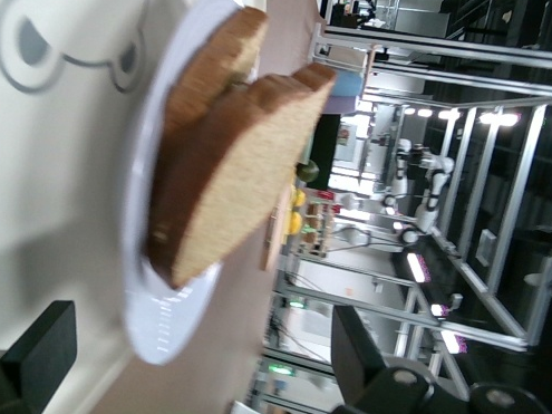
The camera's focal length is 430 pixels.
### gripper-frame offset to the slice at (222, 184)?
0.6 cm right, 5.0 cm up and 2.9 cm forward.

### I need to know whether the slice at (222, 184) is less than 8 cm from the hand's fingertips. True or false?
True.

